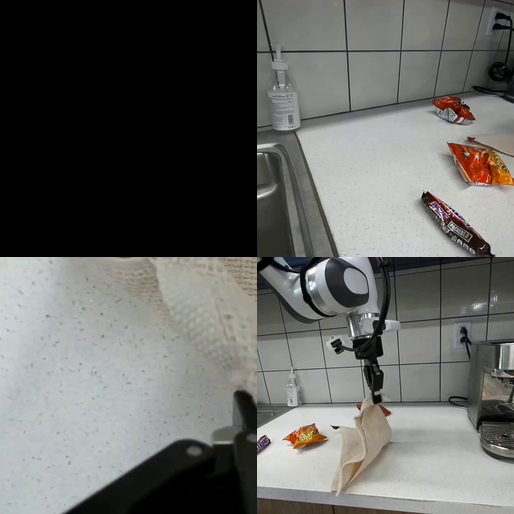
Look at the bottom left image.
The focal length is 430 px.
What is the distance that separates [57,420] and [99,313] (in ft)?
0.337

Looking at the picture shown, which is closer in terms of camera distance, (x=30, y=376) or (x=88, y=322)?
(x=88, y=322)

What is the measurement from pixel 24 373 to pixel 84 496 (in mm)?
128

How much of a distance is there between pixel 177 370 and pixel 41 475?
160mm

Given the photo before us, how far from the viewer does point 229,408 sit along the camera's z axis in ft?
1.122

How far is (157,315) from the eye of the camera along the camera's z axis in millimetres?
318

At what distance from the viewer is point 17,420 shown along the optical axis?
0.374 meters

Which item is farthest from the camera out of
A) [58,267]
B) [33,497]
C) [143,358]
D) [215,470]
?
[33,497]

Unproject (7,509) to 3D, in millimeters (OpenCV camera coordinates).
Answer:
(-111, 115, 418)

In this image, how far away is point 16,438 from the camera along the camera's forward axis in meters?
0.383

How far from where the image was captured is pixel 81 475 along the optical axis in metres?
0.391

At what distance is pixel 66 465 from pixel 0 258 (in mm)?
181

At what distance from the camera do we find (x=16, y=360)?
1.149ft

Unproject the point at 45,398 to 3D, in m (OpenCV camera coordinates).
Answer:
(-0.067, 0.011, 0.362)

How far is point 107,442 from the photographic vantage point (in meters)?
0.372

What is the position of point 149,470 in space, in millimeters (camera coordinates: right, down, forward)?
(6, 22, 111)

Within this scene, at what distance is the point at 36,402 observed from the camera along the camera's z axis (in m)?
0.365

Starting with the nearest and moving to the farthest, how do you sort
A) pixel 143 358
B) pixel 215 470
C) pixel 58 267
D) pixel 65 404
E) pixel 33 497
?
1. pixel 215 470
2. pixel 58 267
3. pixel 143 358
4. pixel 65 404
5. pixel 33 497

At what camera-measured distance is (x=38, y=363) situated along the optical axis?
348 mm

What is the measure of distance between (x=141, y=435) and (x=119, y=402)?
0.116 feet

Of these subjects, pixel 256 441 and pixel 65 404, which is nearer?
pixel 256 441

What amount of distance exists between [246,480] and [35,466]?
12.52 inches
